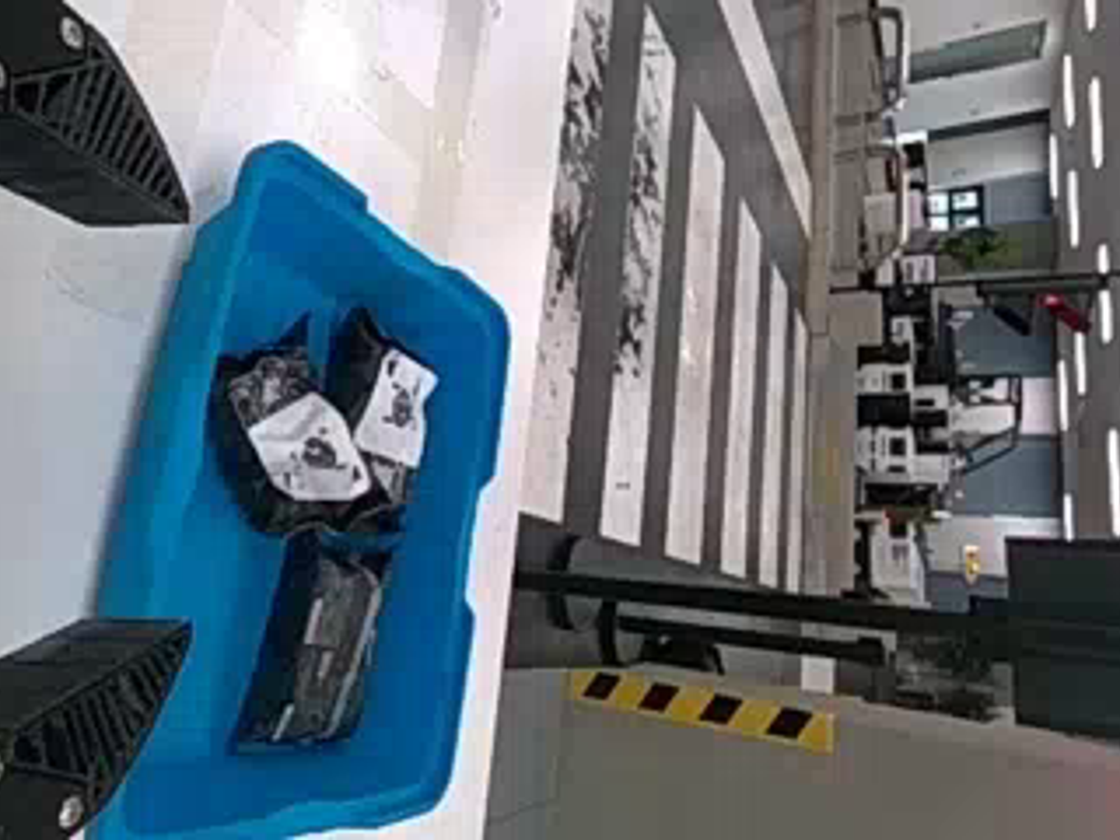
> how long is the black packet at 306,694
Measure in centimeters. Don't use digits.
Twelve centimetres.
